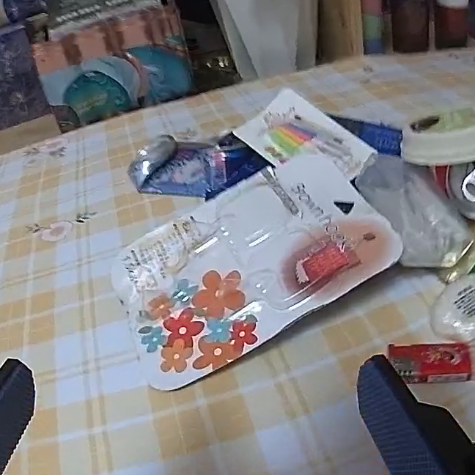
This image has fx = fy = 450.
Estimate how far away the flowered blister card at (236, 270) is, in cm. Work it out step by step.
Physical size ≈ 16.4 cm
Endpoints: (132, 329), (363, 199)
Size in the image = √((363 − 132)² + (329 − 199)²) = 265 px
Distance = focal length × physical size / size in the image = 450 × 16.4 / 265 = 27.8 cm
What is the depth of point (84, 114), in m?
0.577
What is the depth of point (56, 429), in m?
0.231
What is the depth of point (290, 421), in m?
0.212
